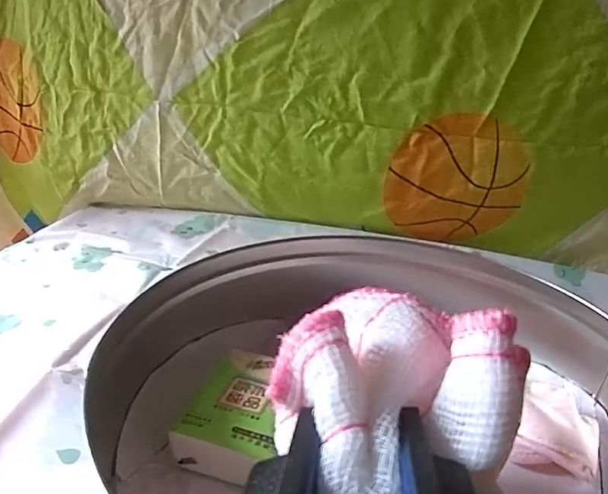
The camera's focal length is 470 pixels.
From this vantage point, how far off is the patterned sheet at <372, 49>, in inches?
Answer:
16.1 inches
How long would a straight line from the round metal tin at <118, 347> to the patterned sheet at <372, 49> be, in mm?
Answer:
342 millimeters
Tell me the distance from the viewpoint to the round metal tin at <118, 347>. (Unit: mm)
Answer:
202 millimeters
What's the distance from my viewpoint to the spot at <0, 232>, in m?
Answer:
0.629 meters
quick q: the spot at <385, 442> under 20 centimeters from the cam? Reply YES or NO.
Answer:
YES
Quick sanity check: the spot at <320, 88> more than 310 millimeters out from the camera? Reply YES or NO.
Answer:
YES
